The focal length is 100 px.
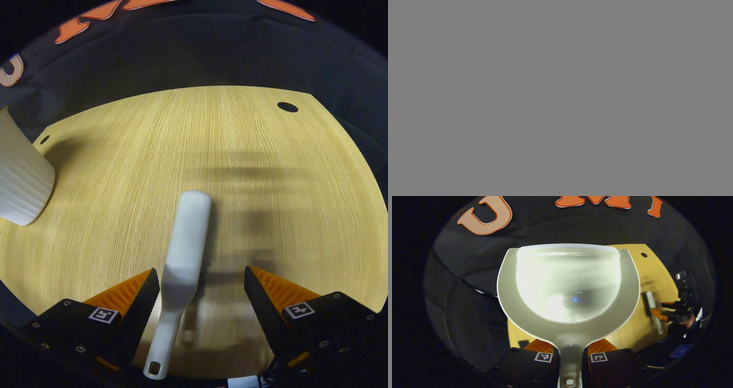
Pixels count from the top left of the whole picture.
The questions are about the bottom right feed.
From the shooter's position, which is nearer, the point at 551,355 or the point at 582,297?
the point at 551,355

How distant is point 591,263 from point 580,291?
0.050 meters

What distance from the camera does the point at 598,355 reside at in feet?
0.197

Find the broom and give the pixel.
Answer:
(651, 299)

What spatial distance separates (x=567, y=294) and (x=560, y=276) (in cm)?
3.0

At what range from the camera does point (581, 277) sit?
5.36 inches

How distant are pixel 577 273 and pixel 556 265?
0.112ft

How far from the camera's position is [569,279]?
13.7 cm

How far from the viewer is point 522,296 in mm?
137

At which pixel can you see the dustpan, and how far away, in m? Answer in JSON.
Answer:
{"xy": [569, 292], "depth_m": 0.138}

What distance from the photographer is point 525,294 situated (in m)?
0.138

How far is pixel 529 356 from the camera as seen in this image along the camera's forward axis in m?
0.059

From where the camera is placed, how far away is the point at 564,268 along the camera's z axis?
0.136 meters

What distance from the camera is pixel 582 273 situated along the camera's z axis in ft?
0.445

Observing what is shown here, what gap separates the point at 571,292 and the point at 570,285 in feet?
0.038

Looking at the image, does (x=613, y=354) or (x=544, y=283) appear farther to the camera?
(x=544, y=283)

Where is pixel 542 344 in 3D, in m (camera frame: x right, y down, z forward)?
(-0.022, 0.063, 0.087)

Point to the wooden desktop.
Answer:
[647, 268]

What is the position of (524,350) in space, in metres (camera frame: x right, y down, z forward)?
(-0.035, 0.060, 0.066)
